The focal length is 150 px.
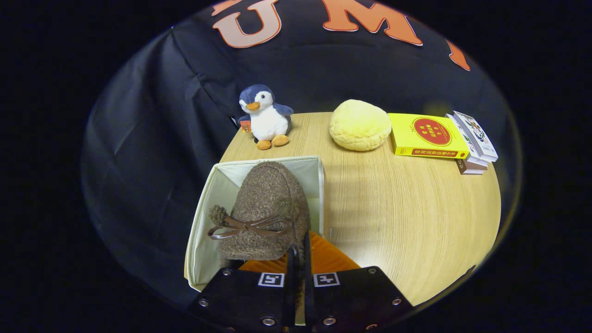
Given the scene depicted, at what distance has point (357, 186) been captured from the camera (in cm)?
34.5

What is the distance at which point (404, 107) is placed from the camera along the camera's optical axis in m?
0.46

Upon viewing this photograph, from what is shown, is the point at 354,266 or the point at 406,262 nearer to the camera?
the point at 354,266

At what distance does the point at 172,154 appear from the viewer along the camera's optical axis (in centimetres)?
54.7

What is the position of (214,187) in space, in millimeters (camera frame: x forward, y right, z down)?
(236, -152, 29)

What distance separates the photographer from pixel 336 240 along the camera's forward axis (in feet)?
0.94

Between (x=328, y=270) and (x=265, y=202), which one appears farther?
(x=265, y=202)

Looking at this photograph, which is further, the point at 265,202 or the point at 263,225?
the point at 265,202

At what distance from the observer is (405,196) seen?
0.974 ft

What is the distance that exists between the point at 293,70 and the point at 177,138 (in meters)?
0.67

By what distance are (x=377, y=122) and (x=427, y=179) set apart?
21.8cm

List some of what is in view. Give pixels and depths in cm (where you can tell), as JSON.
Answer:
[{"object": "brown fuzzy shoe", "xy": [268, 204], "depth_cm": 13.4}, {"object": "open white storage box", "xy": [210, 204]}, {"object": "plush penguin", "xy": [265, 115], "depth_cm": 40.6}, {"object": "wooden table", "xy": [407, 208], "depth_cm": 28.1}, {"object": "yellow round cushion", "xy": [360, 125], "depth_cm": 31.9}, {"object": "yellow book", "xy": [428, 136], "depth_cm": 31.4}]

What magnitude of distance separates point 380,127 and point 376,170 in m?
0.12

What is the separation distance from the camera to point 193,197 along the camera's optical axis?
65.9 centimetres

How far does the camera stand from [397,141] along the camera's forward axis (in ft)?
1.12

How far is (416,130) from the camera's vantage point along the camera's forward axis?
339 millimetres

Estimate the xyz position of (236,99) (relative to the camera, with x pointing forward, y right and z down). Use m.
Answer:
(0.685, -0.350, -0.456)

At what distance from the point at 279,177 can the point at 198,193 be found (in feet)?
2.55
